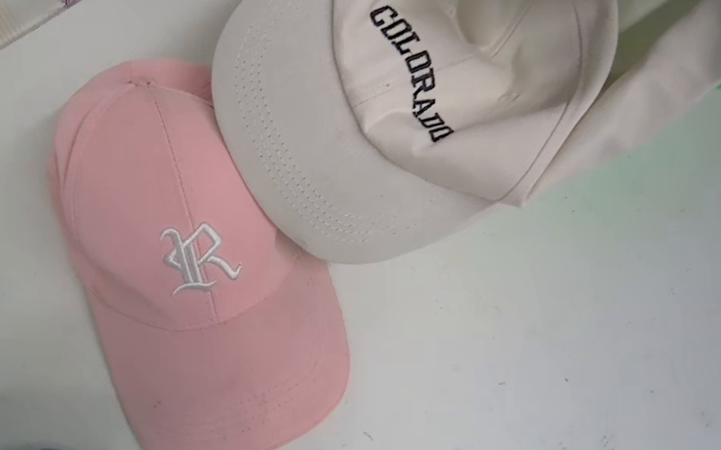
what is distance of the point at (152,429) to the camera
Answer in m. approximately 0.296 meters
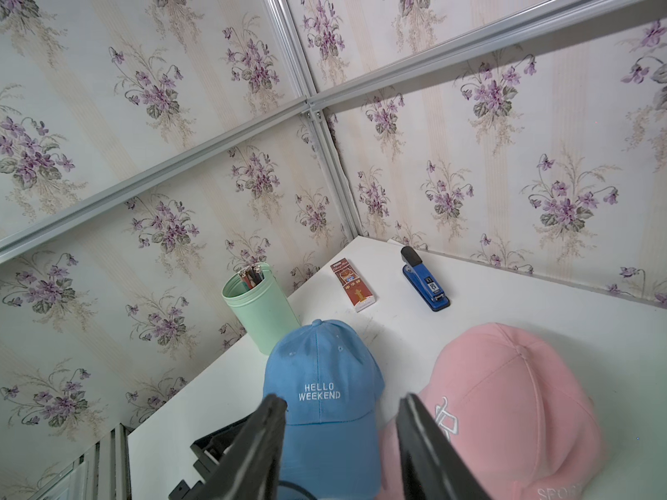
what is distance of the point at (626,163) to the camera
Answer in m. approximately 0.376 meters
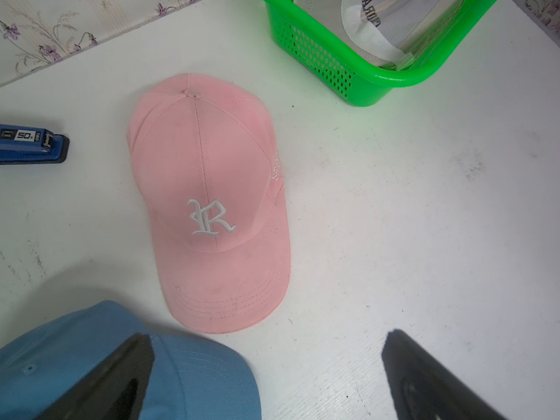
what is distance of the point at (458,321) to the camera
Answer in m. approximately 0.304 meters
